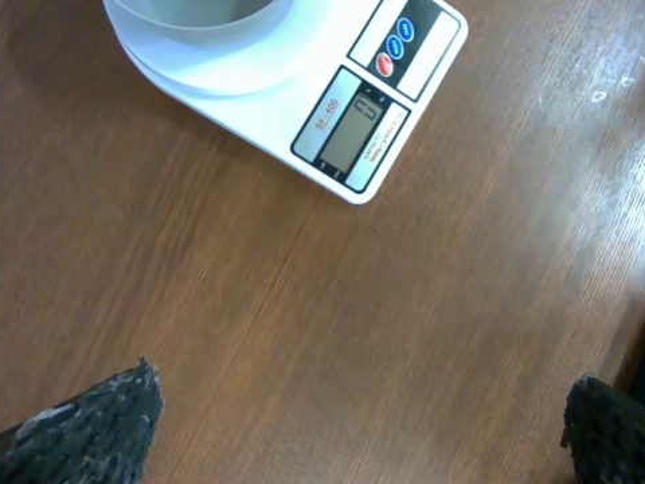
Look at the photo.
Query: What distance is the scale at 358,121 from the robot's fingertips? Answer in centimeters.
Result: 22.3 cm away.
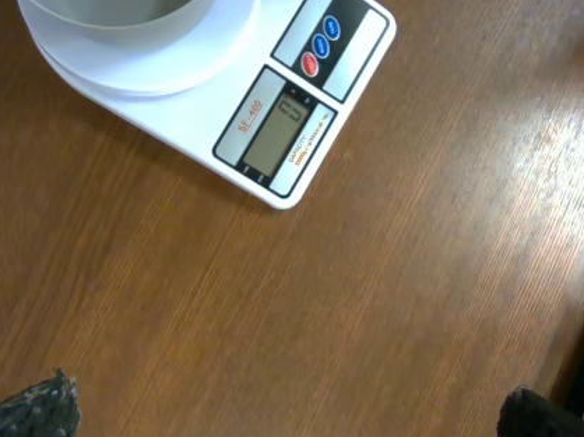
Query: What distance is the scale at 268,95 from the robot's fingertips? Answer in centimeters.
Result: 23.1 cm away.
